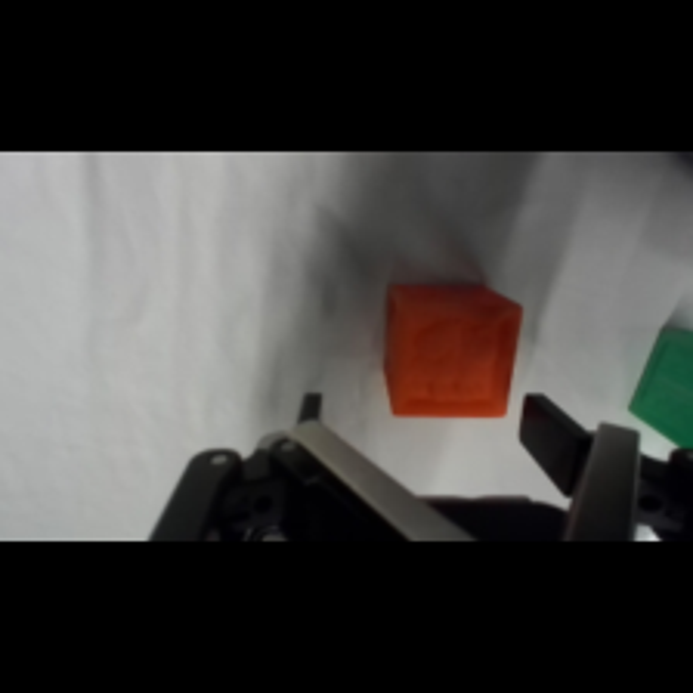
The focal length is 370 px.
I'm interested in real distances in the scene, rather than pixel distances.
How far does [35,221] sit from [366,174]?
0.591ft

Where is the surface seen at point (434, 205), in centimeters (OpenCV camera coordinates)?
(4.6, -7.7, 19.7)

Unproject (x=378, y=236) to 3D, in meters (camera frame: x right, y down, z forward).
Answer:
(0.017, -0.062, 0.202)

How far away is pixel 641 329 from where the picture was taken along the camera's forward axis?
21.6 cm

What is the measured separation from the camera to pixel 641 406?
0.225 m

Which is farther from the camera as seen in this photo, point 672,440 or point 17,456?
point 17,456

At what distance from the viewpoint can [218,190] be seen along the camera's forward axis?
0.196 metres

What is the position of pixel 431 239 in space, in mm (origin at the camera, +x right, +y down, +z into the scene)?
(45, -60, 202)

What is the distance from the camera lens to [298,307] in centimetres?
21.5

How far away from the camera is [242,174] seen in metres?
0.194

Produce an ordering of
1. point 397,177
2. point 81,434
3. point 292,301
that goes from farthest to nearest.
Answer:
point 81,434 → point 292,301 → point 397,177

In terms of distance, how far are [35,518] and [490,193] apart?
367 millimetres

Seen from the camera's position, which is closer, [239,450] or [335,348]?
[335,348]

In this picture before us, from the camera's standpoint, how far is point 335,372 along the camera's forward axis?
0.227m

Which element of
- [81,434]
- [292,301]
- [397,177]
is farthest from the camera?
[81,434]

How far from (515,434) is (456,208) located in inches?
5.67

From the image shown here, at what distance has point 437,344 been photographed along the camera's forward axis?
17.1cm

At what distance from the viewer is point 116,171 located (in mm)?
194

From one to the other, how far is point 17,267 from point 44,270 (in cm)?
1.6

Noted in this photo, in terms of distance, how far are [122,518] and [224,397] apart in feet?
0.416

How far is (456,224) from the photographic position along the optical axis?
0.656 feet
